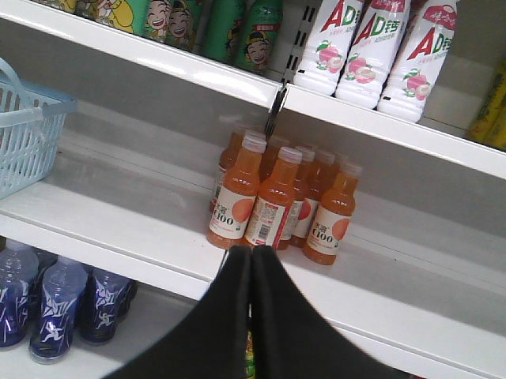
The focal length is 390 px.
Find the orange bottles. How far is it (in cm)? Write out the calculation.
Position in the image: (273, 201)
Edges: (257, 192), (292, 203)
Size in the image = sqrt((292 - 257)^2 + (203 - 192)^2) = 37 px
Real size: about 6.1 cm
Distance = focal length * real size / size in the image = 390 * 6.1 / 37 = 64.3 cm
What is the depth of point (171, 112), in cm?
85.9
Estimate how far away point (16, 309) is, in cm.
68.6
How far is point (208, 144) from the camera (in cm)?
87.1
